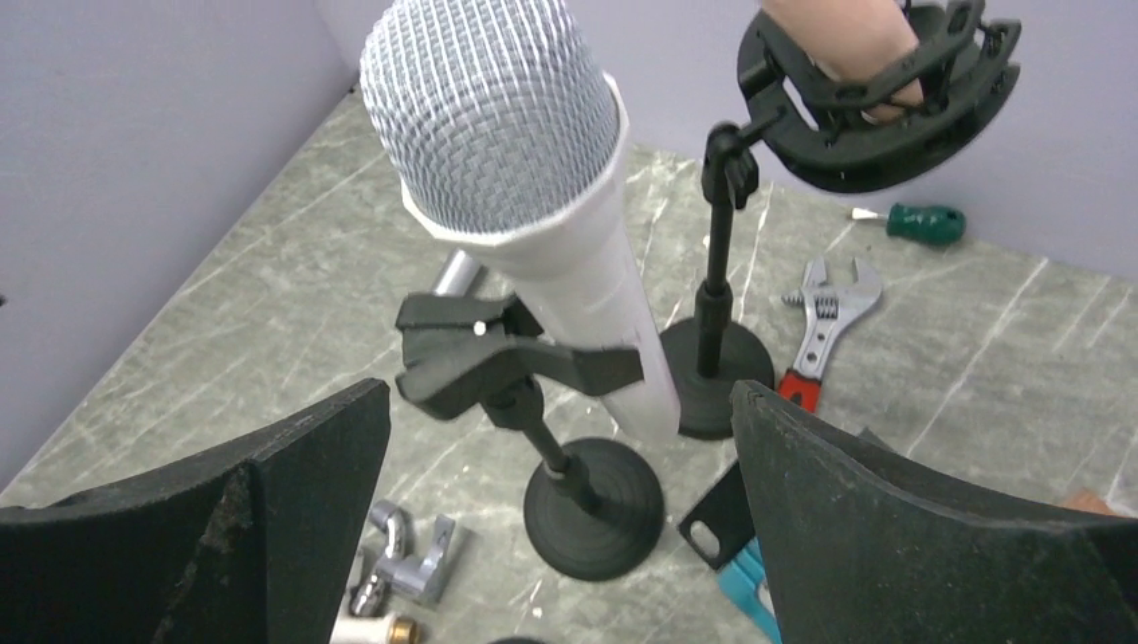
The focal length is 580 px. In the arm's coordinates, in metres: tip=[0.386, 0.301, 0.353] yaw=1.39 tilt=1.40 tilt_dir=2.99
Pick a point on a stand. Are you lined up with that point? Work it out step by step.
Stand: pixel (475, 356)
Spot straight below the gripper: (647, 565)
Offset right in the picture ≈ -0.032 m
Offset up in the picture ≈ 0.024 m
Picture right, in the arm's axes = (cos(yaw), sin(yaw)) = (cos(1.39), sin(1.39)) = (0.180, 0.984)
Picture up, in the arm's axes = (-sin(yaw), cos(yaw)) = (-0.984, 0.180)
Move = offset right * picture right + offset up * picture up = -0.032 * (0.180, 0.984) + 0.024 * (-0.984, 0.180) = (-0.029, -0.027) m
Target = tip + move = (0.386, 0.301) + (-0.029, -0.027) = (0.357, 0.274) m
Length of the move = sqrt((-0.029)^2 + (-0.027)^2) = 0.040 m
Lined up (within 0.02 m)? 0.040 >= 0.02, so no
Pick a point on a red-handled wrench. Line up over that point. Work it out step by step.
Red-handled wrench: pixel (835, 305)
Spot straight below the gripper: (647, 565)
Offset right in the picture ≈ 0.173 m
Offset up in the picture ≈ 0.201 m
Picture right, in the arm's axes = (cos(yaw), sin(yaw)) = (cos(1.39), sin(1.39)) = (0.180, 0.984)
Picture up, in the arm's axes = (-sin(yaw), cos(yaw)) = (-0.984, 0.180)
Move = offset right * picture right + offset up * picture up = 0.173 * (0.180, 0.984) + 0.201 * (-0.984, 0.180) = (-0.167, 0.206) m
Target = tip + move = (0.386, 0.301) + (-0.167, 0.206) = (0.219, 0.507) m
Length of the move = sqrt((-0.167)^2 + 0.206^2) = 0.265 m
Lined up before the move (within 0.02 m)? 0.265 >= 0.02, so no
